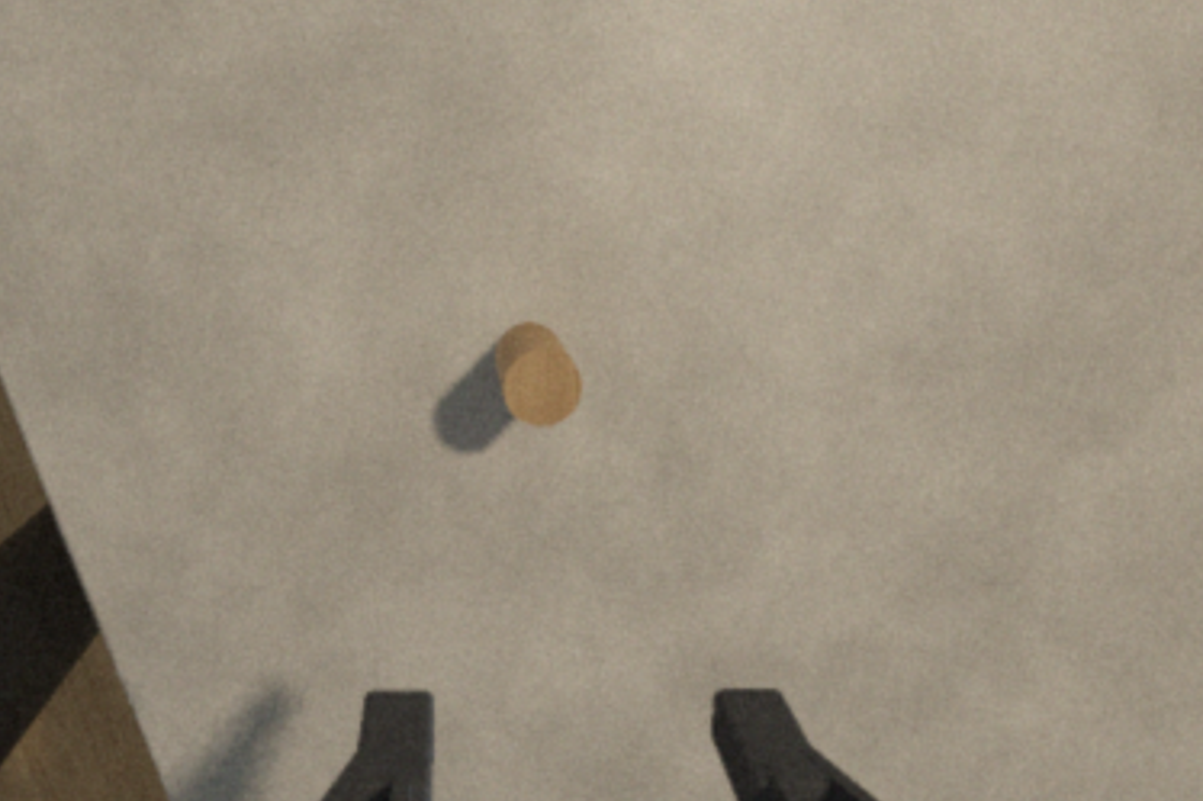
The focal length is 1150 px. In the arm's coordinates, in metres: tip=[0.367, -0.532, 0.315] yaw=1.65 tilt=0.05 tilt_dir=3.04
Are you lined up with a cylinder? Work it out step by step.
Cylinder: at (538, 374)
Going straight down, the gripper lands at: (495, 384)
Gap right in the picture ≈ 0.010 m
Gap up in the picture ≈ 0.014 m
Picture right, in the arm's axes = (cos(yaw), sin(yaw)) = (cos(1.65), sin(1.65)) = (-0.079, 0.997)
Picture up, in the arm's axes = (-sin(yaw), cos(yaw)) = (-0.997, -0.079)
Move = gap right × picture right + gap up × picture up = 0.010 × (-0.079, 0.997) + 0.014 × (-0.997, -0.079) = (-0.015, 0.009) m
New position = tip + move = (0.367, -0.532) + (-0.015, 0.009) = (0.352, -0.523) m
Length of the move = √((-0.015)² + 0.009²) = 0.017 m
Lined up (within 0.02 m)? 0.017 < 0.02, so yes
